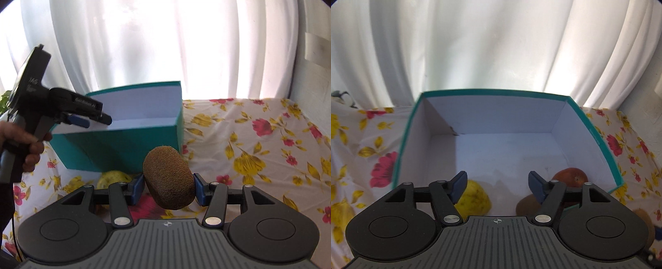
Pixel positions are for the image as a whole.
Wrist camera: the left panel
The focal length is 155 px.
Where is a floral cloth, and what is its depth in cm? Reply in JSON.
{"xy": [258, 149], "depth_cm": 30.0}
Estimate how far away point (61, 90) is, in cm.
14.2
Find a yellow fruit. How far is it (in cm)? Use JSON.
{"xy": [114, 178], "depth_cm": 21.7}
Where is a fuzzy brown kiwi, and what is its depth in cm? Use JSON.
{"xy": [168, 178], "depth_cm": 11.7}
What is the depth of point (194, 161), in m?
0.300
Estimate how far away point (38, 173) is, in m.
0.307
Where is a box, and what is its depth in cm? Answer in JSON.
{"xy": [124, 150], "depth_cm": 25.0}
